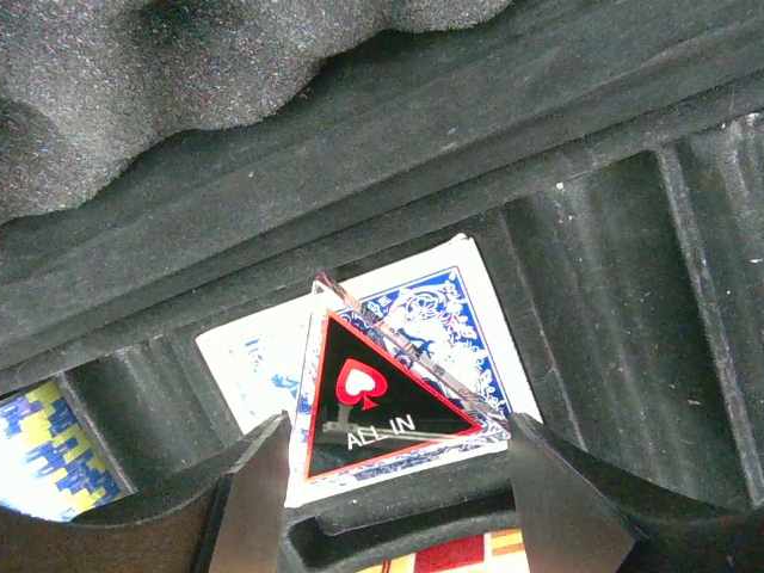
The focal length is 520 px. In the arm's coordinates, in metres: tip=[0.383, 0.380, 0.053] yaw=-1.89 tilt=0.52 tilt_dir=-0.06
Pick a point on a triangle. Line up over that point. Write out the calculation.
Triangle: pixel (380, 406)
Going straight down, the gripper lands at: (405, 410)
Error right in the image ≈ -0.007 m
Error up in the image ≈ 0.001 m
Image right, in the arm's axes = (cos(yaw), sin(yaw)) = (cos(-1.89), sin(-1.89)) = (-0.314, -0.949)
Image up, in the arm's axes = (-sin(yaw), cos(yaw)) = (0.949, -0.314)
Move = error right * image right + error up * image up = -0.007 * (-0.314, -0.949) + 0.001 * (0.949, -0.314) = (0.003, 0.006) m
Goal = tip + move = (0.383, 0.380) + (0.003, 0.006) = (0.386, 0.386) m
Distance to move = sqrt(0.003^2 + 0.006^2) = 0.007 m
Lined up already (within 0.02 m)? 0.007 < 0.02, so yes
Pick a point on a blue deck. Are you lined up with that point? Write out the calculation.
Blue deck: pixel (438, 310)
Going straight down, the gripper lands at: (405, 410)
Error right in the image ≈ 0.010 m
Error up in the image ≈ 0.030 m
Image right, in the arm's axes = (cos(yaw), sin(yaw)) = (cos(-1.89), sin(-1.89)) = (-0.314, -0.949)
Image up, in the arm's axes = (-sin(yaw), cos(yaw)) = (0.949, -0.314)
Move = error right * image right + error up * image up = 0.010 * (-0.314, -0.949) + 0.030 * (0.949, -0.314) = (0.025, -0.019) m
Goal = tip + move = (0.383, 0.380) + (0.025, -0.019) = (0.408, 0.361) m
Distance to move = sqrt(0.025^2 + (-0.019)^2) = 0.031 m
Lined up (within 0.02 m)? 0.031 >= 0.02, so no
